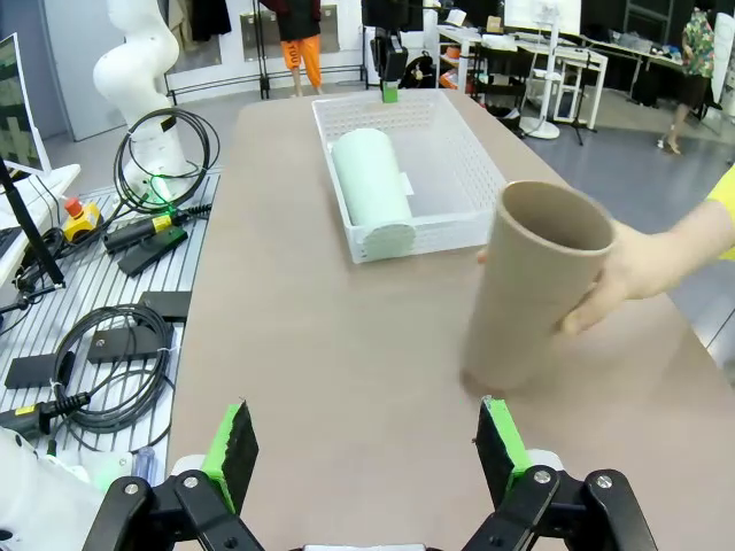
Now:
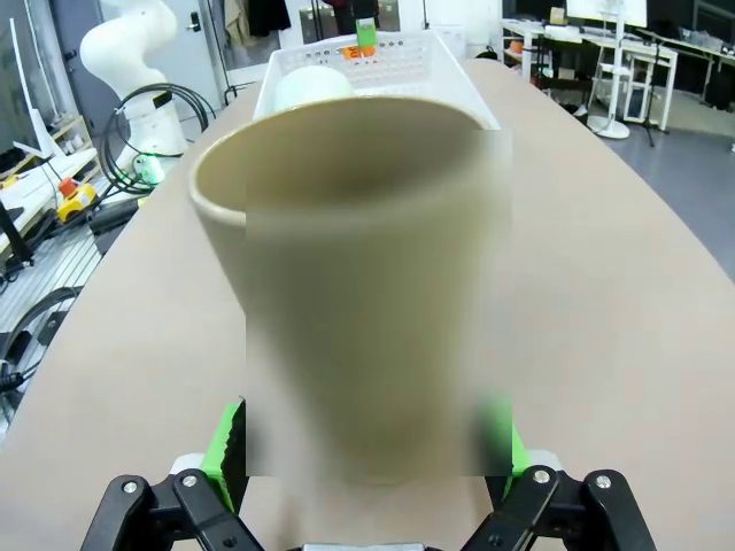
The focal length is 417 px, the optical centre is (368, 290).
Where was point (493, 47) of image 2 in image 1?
[428, 52]
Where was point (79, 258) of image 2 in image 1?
[101, 278]
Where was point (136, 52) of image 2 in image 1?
[148, 78]
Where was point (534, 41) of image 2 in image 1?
[471, 49]
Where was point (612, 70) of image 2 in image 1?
[545, 76]
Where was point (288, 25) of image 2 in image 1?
[229, 30]
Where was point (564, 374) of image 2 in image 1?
[563, 343]
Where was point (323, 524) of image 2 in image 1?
[464, 437]
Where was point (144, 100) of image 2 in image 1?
[153, 124]
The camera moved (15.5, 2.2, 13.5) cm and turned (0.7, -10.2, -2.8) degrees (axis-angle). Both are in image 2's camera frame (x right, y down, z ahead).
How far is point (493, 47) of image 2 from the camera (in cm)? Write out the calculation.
In image 1: (428, 52)
Lens distortion: too large to triangulate
Depth ≈ 322.3 cm
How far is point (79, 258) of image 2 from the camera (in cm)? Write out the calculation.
In image 1: (101, 278)
Lens distortion: too large to triangulate
Depth ≈ 66.3 cm
